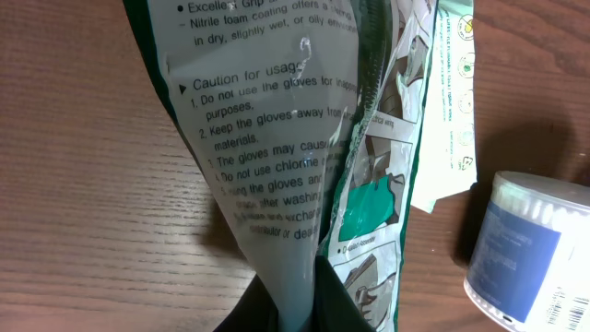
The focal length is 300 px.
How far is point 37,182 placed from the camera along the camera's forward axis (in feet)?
0.53

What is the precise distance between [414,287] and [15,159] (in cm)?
26.2

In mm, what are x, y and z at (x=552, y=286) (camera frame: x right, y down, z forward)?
(135, 63, 157)

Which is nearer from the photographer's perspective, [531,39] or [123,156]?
[123,156]

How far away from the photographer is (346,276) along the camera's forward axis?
0.12 metres

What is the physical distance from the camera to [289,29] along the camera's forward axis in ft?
0.24

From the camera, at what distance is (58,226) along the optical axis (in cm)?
16.8

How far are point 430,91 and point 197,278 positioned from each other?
187mm

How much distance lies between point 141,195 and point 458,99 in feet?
0.67

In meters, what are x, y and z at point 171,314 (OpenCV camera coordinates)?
(-0.082, 0.097, 0.194)

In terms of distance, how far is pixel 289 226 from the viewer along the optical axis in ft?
0.24

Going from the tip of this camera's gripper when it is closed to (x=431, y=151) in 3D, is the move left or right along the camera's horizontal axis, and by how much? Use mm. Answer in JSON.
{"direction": "right", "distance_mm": 90}

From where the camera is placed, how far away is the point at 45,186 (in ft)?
0.53

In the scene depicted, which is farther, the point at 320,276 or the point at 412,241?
the point at 412,241

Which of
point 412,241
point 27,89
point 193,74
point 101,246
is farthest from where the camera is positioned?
point 412,241

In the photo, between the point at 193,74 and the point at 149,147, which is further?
the point at 149,147

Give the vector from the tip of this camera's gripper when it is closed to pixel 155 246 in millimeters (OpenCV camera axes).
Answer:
(-85, 15, 85)

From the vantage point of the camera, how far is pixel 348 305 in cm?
6.3

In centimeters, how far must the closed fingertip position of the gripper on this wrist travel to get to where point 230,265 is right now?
10.9

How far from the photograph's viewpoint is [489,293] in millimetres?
180

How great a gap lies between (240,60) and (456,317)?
0.26 m

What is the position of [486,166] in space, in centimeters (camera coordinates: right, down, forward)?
(13.2, 0.0, 20.8)

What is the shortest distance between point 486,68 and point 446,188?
8.2 cm

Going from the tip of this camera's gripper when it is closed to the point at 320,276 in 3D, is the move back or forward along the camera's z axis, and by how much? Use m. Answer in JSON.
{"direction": "back", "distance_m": 0.018}

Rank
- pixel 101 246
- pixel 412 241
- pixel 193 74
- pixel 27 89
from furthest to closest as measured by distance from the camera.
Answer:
pixel 412 241
pixel 101 246
pixel 27 89
pixel 193 74

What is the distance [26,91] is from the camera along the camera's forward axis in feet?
0.49

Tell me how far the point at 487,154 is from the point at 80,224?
0.858ft
